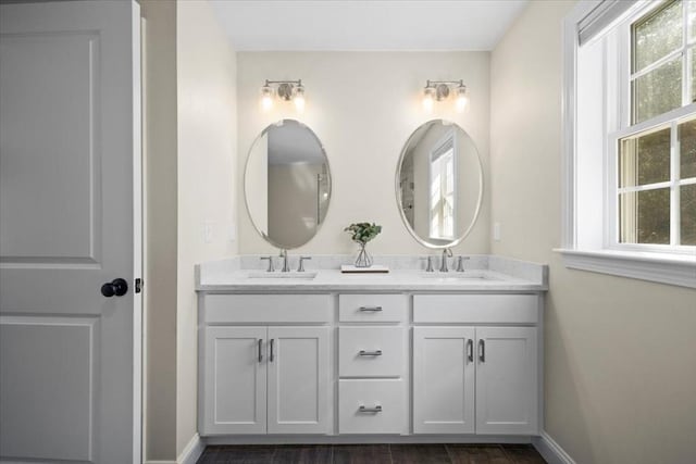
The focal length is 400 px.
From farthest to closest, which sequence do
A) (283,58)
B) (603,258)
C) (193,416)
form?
(283,58) → (193,416) → (603,258)

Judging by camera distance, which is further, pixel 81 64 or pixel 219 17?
pixel 219 17

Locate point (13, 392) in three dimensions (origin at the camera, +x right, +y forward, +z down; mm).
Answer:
(-1369, 1646, 659)

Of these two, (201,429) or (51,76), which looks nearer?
(51,76)

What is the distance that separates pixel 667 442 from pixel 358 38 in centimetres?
254

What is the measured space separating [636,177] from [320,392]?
1.77 metres

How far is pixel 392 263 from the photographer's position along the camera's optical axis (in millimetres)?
2791

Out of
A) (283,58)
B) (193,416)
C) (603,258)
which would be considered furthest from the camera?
(283,58)

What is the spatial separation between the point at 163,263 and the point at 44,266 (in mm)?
442

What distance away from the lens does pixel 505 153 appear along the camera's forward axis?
258cm

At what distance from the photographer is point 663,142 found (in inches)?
58.7

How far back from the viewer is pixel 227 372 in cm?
211

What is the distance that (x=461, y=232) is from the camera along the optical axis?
9.25ft

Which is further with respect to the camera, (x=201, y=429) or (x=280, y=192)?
(x=280, y=192)

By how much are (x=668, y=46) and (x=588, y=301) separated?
1.01 metres

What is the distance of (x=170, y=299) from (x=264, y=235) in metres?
1.05

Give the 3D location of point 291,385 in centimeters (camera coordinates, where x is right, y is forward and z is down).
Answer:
(-29, 212, 81)

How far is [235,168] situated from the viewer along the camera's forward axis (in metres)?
2.78

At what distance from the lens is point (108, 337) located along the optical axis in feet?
5.26

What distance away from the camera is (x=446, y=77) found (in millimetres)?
2801

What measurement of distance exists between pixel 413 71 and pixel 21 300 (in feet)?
8.36

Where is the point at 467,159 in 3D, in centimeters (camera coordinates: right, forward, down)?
(83, 282, -51)

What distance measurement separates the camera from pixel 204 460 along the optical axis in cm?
205
